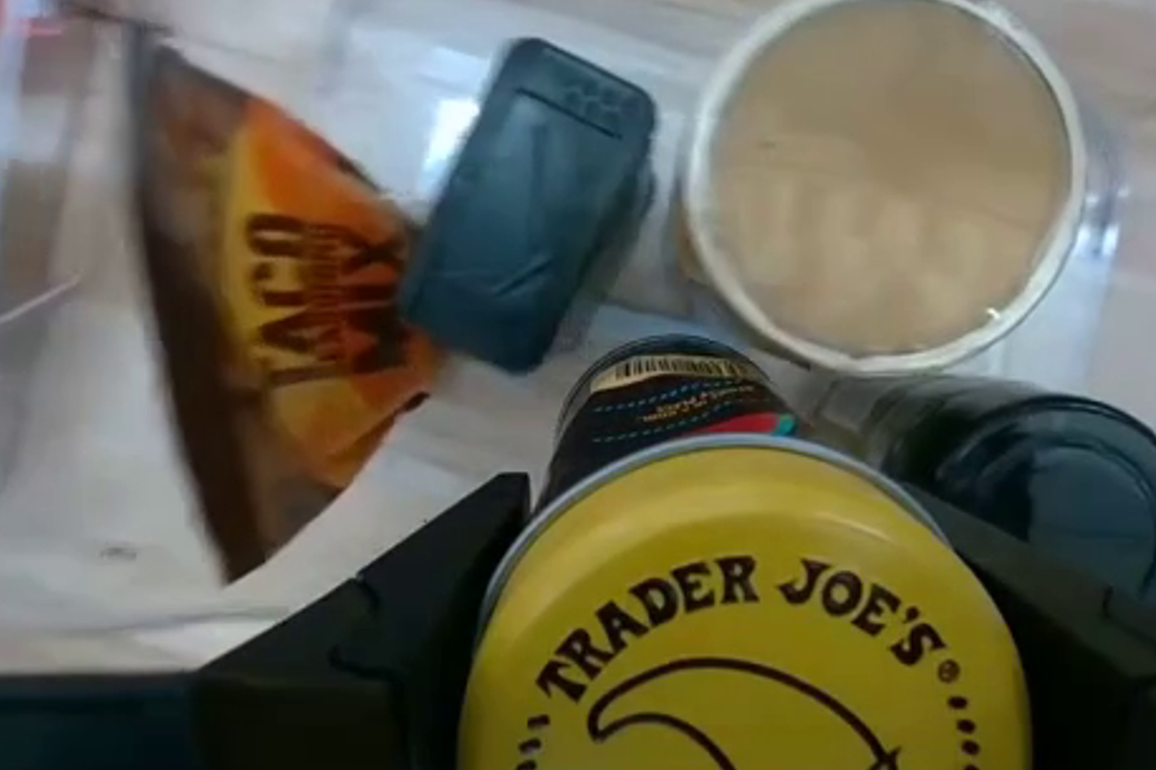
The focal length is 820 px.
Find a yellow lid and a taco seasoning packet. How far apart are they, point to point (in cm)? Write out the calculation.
Yellow lid: pixel (748, 665), depth ≈ 6.4 cm
Taco seasoning packet: pixel (301, 367), depth ≈ 16.0 cm
Offset across the image ≈ 7.7 cm
Depth offset = 16.0 − 6.4 = 9.6 cm
Total distance = √(offset across the image² + depth offset²) = √(7.7² + 9.6²) = 12.3 cm
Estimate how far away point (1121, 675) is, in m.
0.059
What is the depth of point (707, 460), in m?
0.068
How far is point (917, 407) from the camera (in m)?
0.154
